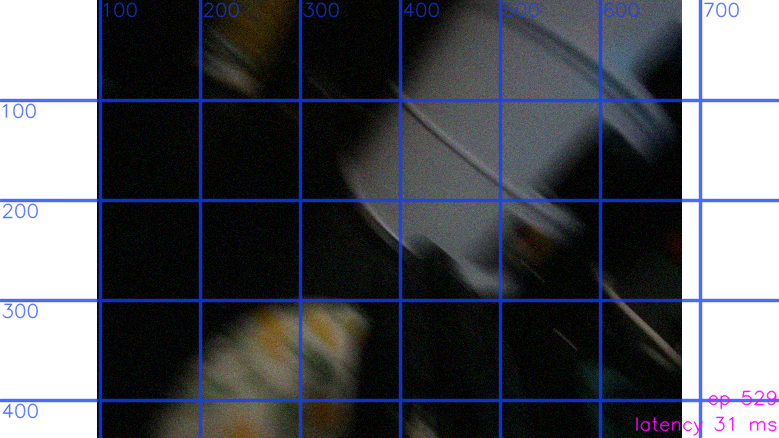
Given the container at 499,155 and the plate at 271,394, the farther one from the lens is the container.
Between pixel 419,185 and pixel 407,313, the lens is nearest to pixel 407,313.
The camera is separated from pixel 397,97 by 390 mm.
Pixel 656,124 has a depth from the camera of 306 mm.
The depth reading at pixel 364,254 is 319 mm.
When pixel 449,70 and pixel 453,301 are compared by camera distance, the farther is pixel 449,70.
